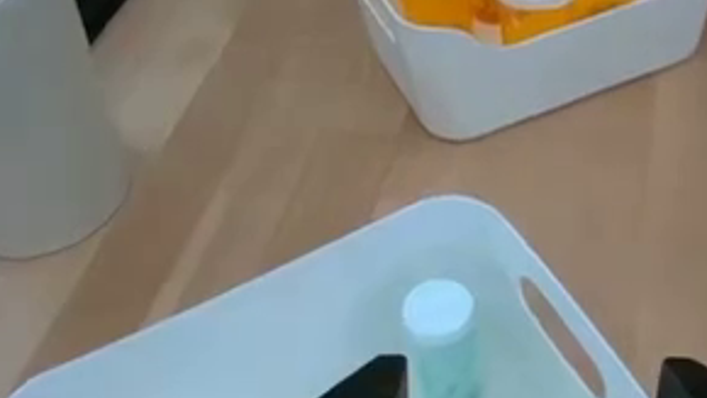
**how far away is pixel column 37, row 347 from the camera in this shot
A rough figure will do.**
approximately 41 centimeters

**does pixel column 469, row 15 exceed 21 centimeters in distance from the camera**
yes

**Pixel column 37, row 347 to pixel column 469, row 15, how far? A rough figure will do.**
approximately 29 centimeters

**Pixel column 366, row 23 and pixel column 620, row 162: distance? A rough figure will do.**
approximately 20 centimeters

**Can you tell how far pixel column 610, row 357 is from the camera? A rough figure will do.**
approximately 25 centimeters

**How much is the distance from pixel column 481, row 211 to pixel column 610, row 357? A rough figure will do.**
approximately 8 centimeters

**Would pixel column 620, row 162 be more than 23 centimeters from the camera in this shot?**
yes

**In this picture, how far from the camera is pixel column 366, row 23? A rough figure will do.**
approximately 53 centimeters

